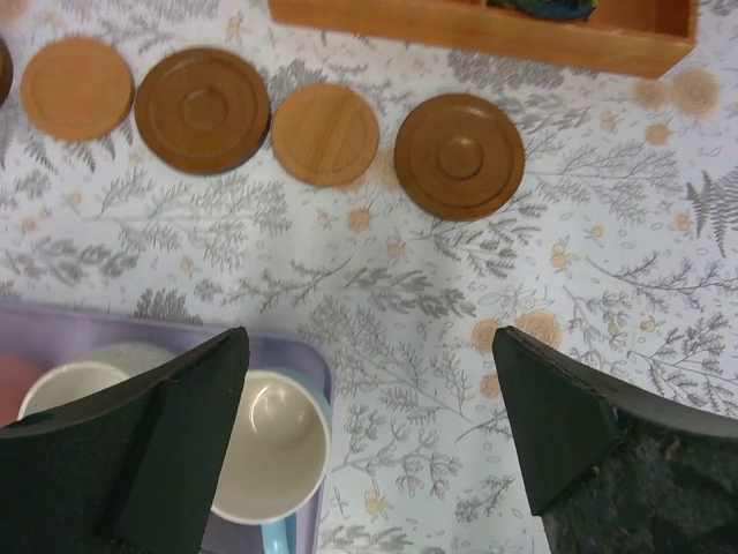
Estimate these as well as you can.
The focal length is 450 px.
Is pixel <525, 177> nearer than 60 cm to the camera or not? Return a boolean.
true
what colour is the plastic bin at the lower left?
Light purple
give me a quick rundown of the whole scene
A row of round wooden coasters, some lighter and some darker, sits on a white cloth with a grey and tan plant print. A purple bin holding cups is at the lower left, and part of a wooden box shows at the top. Two dark gripper fingers come in from the bottom.
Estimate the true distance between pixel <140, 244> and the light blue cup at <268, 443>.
~19.0 cm
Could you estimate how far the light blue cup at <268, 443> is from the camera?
~34.4 cm
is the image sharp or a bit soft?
It's a bit soft and grainy, though the main objects are still easy to make out.
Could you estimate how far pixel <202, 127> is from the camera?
~36.9 cm
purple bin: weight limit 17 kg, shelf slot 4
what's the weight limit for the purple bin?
17 kg
